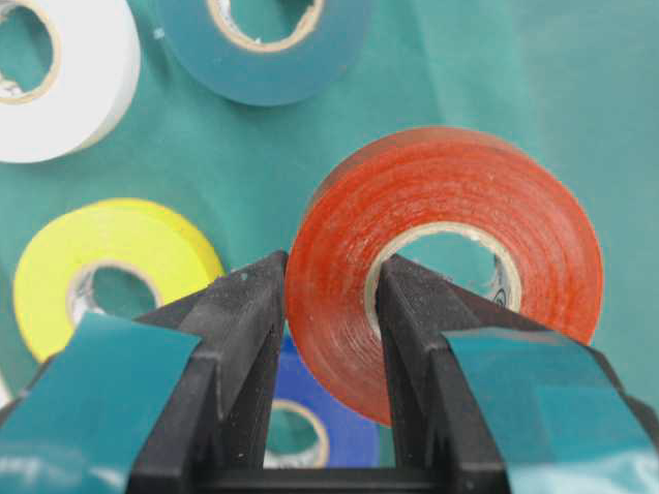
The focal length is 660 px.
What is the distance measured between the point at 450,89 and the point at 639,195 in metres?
0.080

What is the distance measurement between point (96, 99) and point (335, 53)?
8.2cm

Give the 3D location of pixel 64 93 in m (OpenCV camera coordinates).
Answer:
(-0.090, -0.052, 0.221)

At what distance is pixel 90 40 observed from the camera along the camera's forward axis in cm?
21.6

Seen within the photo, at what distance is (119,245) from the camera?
0.234m

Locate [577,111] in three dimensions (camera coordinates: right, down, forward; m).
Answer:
(0.089, -0.049, 0.235)

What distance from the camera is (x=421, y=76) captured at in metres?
0.233

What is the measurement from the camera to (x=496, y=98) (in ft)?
0.768

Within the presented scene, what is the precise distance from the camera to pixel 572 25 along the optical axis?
228 mm

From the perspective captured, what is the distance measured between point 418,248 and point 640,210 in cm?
8.3

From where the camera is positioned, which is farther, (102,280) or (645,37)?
(102,280)

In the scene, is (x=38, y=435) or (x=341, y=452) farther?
(x=341, y=452)

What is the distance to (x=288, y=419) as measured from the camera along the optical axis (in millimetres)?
268

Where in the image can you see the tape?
(454, 227)

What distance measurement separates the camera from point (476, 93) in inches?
9.20

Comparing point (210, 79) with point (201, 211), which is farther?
point (201, 211)

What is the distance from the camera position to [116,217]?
0.761ft

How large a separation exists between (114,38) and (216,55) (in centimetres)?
3.5
